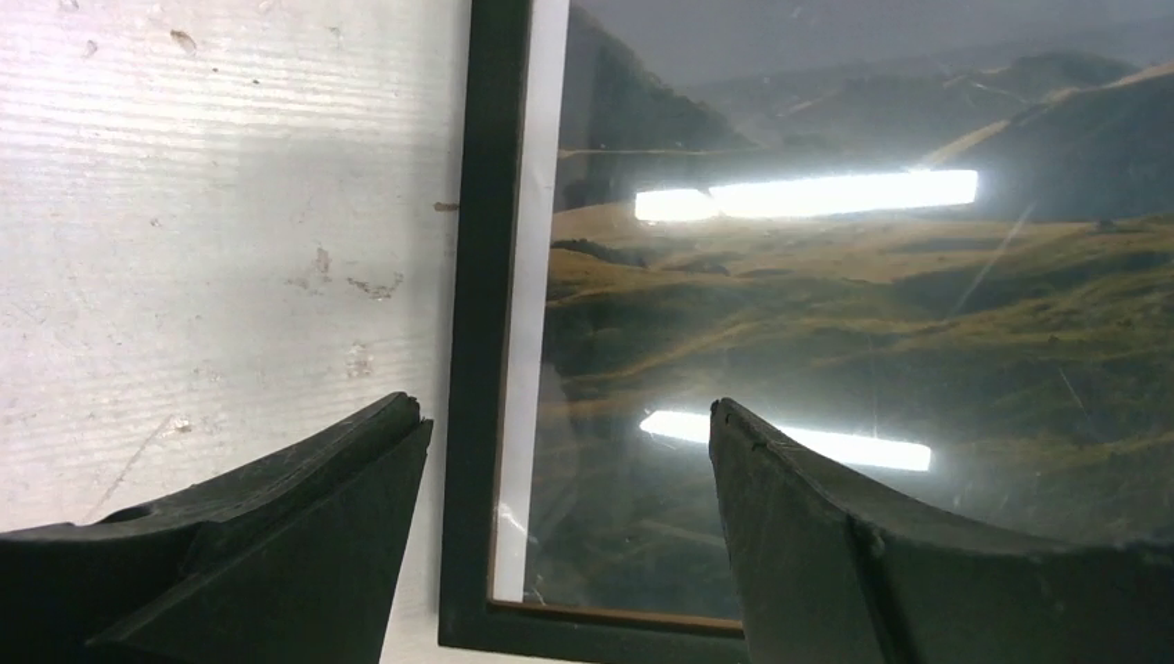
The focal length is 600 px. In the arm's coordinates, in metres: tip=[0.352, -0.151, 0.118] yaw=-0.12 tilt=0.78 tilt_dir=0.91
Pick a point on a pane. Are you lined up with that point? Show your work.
Pane: pixel (861, 222)
Spot straight below the gripper: (461, 328)
Gap right in the image ≈ 0.149 m
Gap up in the image ≈ 0.041 m
Image right, in the arm's axes = (cos(yaw), sin(yaw)) = (cos(-0.12), sin(-0.12)) = (0.993, -0.120)
Image up, in the arm's axes = (-sin(yaw), cos(yaw)) = (0.120, 0.993)
Move = gap right · image right + gap up · image up = 0.149 · (0.993, -0.120) + 0.041 · (0.120, 0.993) = (0.153, 0.023) m
Goal = tip + move = (0.352, -0.151) + (0.153, 0.023) = (0.505, -0.128) m
Distance to move = √(0.153² + 0.023²) = 0.155 m
Lined up (within 0.02 m)? 0.155 ≥ 0.02, so no
